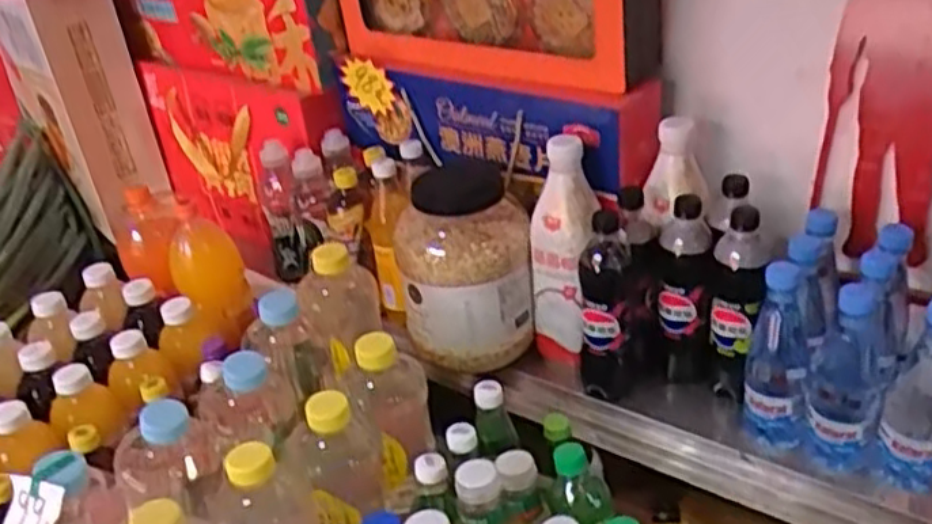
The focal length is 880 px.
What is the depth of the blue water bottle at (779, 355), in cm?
94.9
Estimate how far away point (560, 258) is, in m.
1.008
